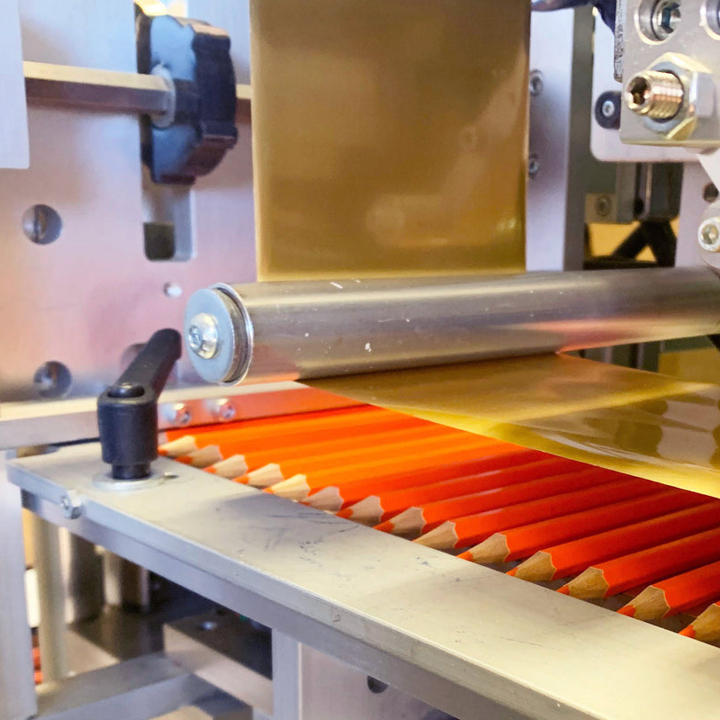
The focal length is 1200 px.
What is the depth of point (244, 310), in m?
0.36
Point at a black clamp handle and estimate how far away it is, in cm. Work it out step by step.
Position in the image: (138, 408)
Edges: (114, 479), (162, 330)
Span in the image = sqrt((162 - 114)^2 + (479 - 330)^2) = 157 px
Actual span ≈ 5.2 cm
Depth = focal length * actual span / span in the image = 1200 * 5.2 / 157 = 39.7 cm
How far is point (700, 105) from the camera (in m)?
0.26
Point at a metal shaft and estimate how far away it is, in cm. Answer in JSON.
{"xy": [438, 320], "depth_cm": 41.3}
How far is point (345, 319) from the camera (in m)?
0.39
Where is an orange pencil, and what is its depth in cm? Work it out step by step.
Position in the image: (361, 453)
Edges: (248, 464), (505, 444)
Span in the image = sqrt((505 - 248)^2 + (464 - 444)^2) = 258 px
Actual span ≈ 9.3 cm
Depth = focal length * actual span / span in the image = 1200 * 9.3 / 258 = 43.3 cm
